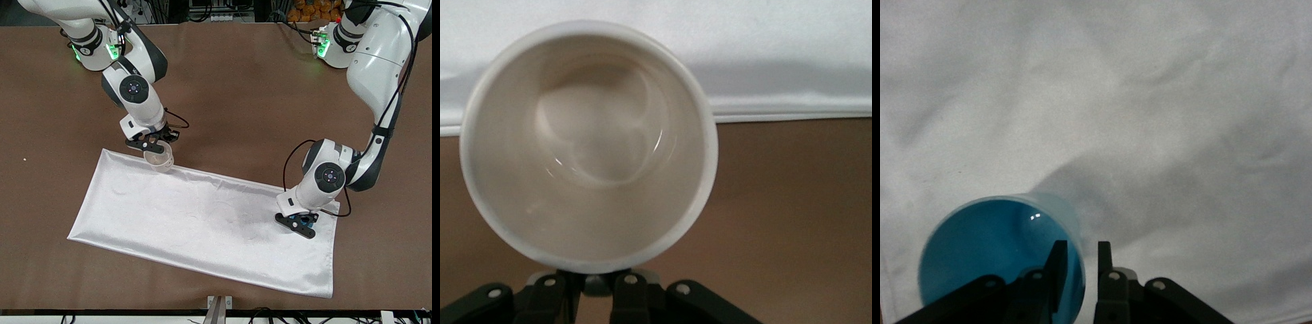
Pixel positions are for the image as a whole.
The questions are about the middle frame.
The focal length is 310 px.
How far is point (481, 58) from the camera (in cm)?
22.5
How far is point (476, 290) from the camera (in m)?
0.112
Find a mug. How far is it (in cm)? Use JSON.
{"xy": [589, 145], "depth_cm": 18.6}
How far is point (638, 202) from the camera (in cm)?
16.0
